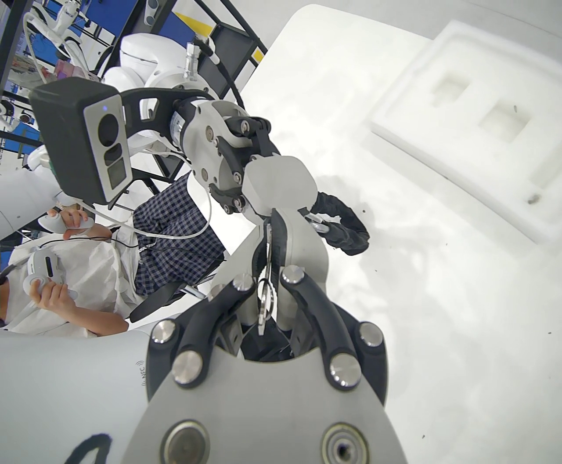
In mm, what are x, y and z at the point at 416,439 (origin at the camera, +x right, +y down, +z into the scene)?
(237, 346, 296)

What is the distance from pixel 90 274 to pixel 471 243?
990mm

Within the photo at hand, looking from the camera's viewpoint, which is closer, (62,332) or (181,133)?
(181,133)

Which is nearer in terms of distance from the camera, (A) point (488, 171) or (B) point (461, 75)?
(A) point (488, 171)

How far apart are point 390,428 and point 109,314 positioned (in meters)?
0.897

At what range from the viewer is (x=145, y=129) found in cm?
18.8

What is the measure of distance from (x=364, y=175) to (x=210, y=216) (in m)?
0.416

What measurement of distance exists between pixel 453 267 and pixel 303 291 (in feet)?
1.154

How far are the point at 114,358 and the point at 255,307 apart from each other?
0.369 metres

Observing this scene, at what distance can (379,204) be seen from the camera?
0.368 metres

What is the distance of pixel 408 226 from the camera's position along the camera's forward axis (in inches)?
13.38

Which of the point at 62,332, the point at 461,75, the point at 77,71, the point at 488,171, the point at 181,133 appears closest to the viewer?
the point at 181,133

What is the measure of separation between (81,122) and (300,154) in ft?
1.349

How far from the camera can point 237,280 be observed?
0.279 feet

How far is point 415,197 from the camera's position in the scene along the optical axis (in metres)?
0.338

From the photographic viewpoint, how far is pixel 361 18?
410 millimetres

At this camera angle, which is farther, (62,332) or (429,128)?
(62,332)

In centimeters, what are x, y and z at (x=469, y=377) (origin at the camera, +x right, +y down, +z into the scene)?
(29.5, 22.7, 27.3)

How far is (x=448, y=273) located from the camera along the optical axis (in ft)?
0.998

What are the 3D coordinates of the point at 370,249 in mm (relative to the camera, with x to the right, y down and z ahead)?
(178, 46, 369)

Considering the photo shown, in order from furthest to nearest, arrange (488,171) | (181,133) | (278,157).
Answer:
(488,171) → (181,133) → (278,157)

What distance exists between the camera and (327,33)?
0.452 metres

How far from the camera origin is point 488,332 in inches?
10.57
